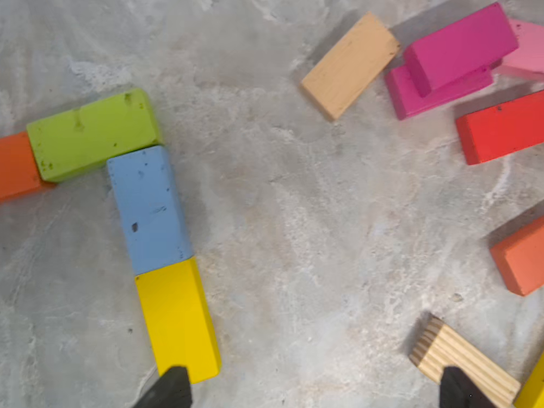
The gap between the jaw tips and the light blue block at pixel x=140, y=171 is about 15 cm.
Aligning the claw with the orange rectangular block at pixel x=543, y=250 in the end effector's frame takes 14 cm to the right and 5 cm down.
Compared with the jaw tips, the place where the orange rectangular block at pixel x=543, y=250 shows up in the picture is higher.
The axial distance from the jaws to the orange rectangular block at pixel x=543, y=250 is 12 cm.
